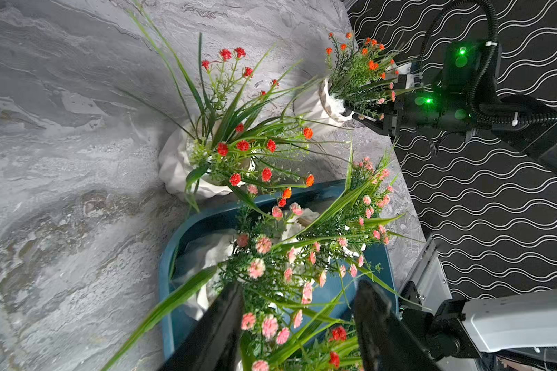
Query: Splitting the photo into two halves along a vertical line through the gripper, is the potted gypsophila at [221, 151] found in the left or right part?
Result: Left
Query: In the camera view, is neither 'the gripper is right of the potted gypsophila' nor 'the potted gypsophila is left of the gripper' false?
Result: Yes
